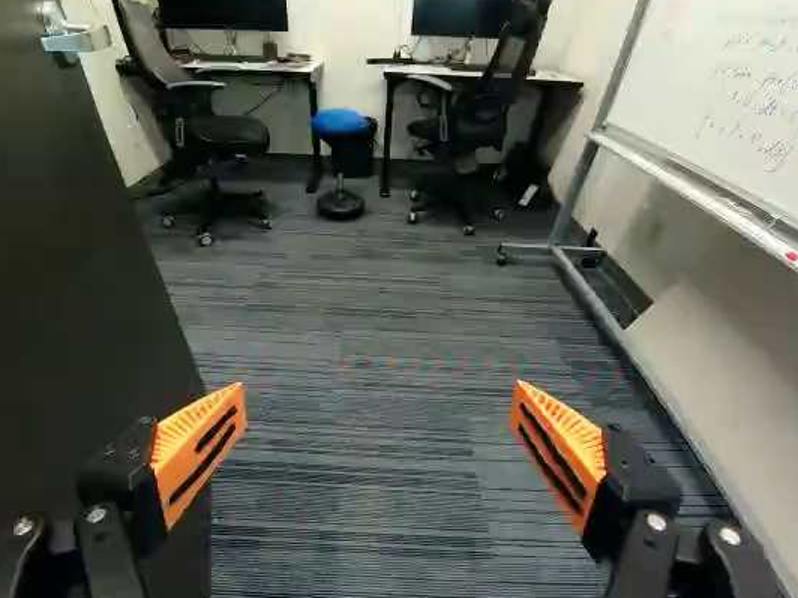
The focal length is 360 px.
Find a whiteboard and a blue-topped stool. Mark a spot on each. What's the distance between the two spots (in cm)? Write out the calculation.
Whiteboard: pixel (726, 89), depth ≈ 95.8 cm
Blue-topped stool: pixel (347, 131), depth ≈ 197.5 cm
Difference across the image ≈ 118.0 cm
Depth difference = 197.5 − 95.8 = 101.7 cm
Straight-line distance = √(difference across the image² + depth difference²) = √(118.0² + 101.7²) = 155.8 cm
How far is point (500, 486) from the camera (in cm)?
103.5
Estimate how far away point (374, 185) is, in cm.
287.7
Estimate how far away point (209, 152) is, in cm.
184.9
